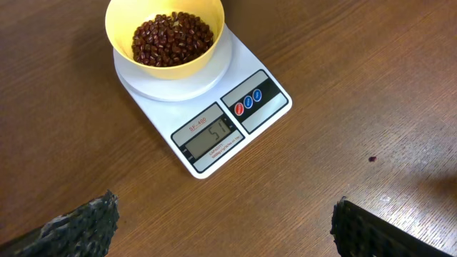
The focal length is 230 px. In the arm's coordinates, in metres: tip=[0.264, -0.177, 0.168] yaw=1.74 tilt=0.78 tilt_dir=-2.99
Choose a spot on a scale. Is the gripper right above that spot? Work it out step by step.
Scale: at (210, 110)
Spot straight below the gripper: (223, 207)
Error right in the image ≈ -0.018 m
Error up in the image ≈ 0.109 m
Image right, in the arm's axes = (cos(yaw), sin(yaw)) = (cos(1.74), sin(1.74)) = (-0.168, 0.986)
Image up, in the arm's axes = (-sin(yaw), cos(yaw)) = (-0.986, -0.168)
Move = error right × image right + error up × image up = -0.018 × (-0.168, 0.986) + 0.109 × (-0.986, -0.168) = (-0.104, -0.036) m
Target = tip + move = (0.264, -0.177) + (-0.104, -0.036) = (0.160, -0.213) m
Distance to move = √((-0.104)² + (-0.036)²) = 0.110 m
Lined up (within 0.02 m)? 0.110 ≥ 0.02, so no
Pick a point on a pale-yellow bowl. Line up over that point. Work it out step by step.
Pale-yellow bowl: at (129, 13)
Spot straight below the gripper: (223, 207)
Error right in the image ≈ -0.108 m
Error up in the image ≈ 0.203 m
Image right, in the arm's axes = (cos(yaw), sin(yaw)) = (cos(1.74), sin(1.74)) = (-0.168, 0.986)
Image up, in the arm's axes = (-sin(yaw), cos(yaw)) = (-0.986, -0.168)
Move = error right × image right + error up × image up = -0.108 × (-0.168, 0.986) + 0.203 × (-0.986, -0.168) = (-0.182, -0.141) m
Target = tip + move = (0.264, -0.177) + (-0.182, -0.141) = (0.082, -0.318) m
Distance to move = √((-0.182)² + (-0.141)²) = 0.230 m
Already lined up (within 0.02 m)? 0.230 ≥ 0.02, so no
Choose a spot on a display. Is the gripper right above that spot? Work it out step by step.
Display: at (216, 131)
Spot straight below the gripper: (223, 207)
Error right in the image ≈ -0.010 m
Error up in the image ≈ 0.084 m
Image right, in the arm's axes = (cos(yaw), sin(yaw)) = (cos(1.74), sin(1.74)) = (-0.168, 0.986)
Image up, in the arm's axes = (-sin(yaw), cos(yaw)) = (-0.986, -0.168)
Move = error right × image right + error up × image up = -0.010 × (-0.168, 0.986) + 0.084 × (-0.986, -0.168) = (-0.081, -0.024) m
Target = tip + move = (0.264, -0.177) + (-0.081, -0.024) = (0.183, -0.201) m
Distance to move = √((-0.081)² + (-0.024)²) = 0.084 m
Lined up (within 0.02 m)? 0.084 ≥ 0.02, so no
